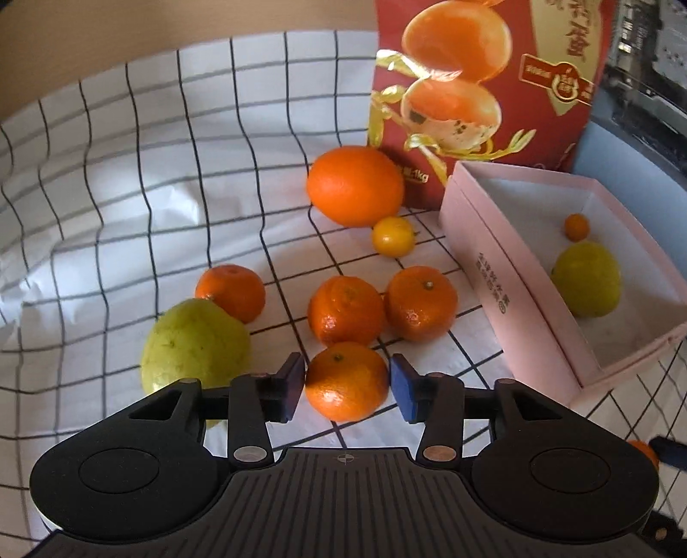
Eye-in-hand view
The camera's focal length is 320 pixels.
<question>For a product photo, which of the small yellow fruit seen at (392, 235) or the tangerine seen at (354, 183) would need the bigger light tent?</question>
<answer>the tangerine</answer>
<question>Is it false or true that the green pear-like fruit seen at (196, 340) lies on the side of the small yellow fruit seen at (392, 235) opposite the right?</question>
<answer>true</answer>
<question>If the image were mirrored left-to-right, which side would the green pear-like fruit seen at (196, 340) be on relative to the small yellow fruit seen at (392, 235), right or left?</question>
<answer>right</answer>
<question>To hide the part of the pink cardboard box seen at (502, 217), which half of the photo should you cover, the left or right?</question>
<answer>right</answer>
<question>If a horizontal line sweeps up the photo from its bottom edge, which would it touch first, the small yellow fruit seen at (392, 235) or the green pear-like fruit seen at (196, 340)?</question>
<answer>the green pear-like fruit</answer>
